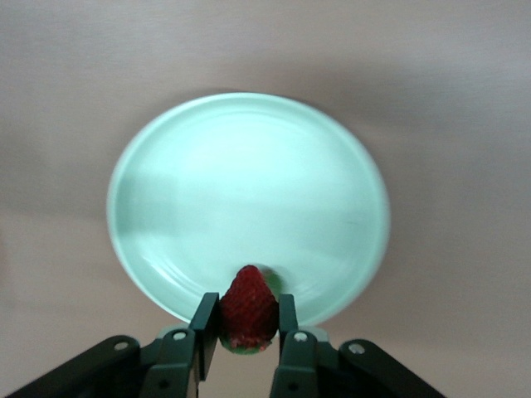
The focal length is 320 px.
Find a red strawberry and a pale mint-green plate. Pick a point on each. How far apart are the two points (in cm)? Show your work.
Red strawberry: at (250, 306), depth ≈ 14.3 cm
Pale mint-green plate: at (236, 180), depth ≈ 24.0 cm
Offset in the image plane ≈ 6.5 cm
Depth offset = 24.0 - 14.3 = 9.7 cm
Distance = √(offset in the image plane² + depth offset²) = √(6.5² + 9.7²) = 11.7 cm
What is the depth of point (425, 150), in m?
0.234
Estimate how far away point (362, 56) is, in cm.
20.9
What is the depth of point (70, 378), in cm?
9.2
